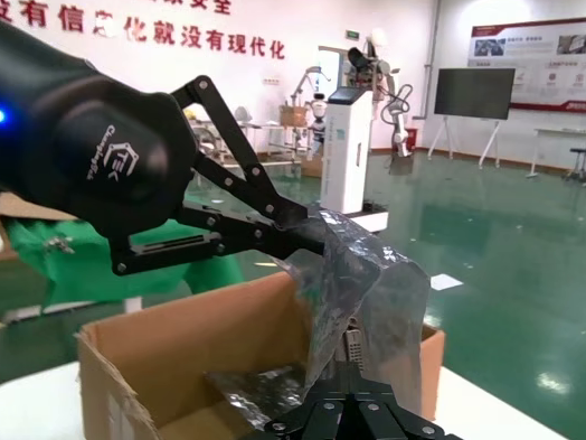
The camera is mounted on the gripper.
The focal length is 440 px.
(1) How much more distant than the box near (175, 356) is the point at (362, 109)?
Solution: ~2.6 metres
(2) Depth-wise, which is further back, the point at (152, 122) or the point at (565, 203)?
Solution: the point at (565, 203)
(3) What's the camera's distance to the point at (263, 64)?
Solution: ~6.4 metres
(4) How far into the scene is the point at (537, 308), counting from the camera?
Solution: ~2.5 metres
(5) When you look at this picture and think about how far things are from the camera, which would you say is nearer, the point at (317, 66) or the point at (548, 412)?
Solution: the point at (548, 412)
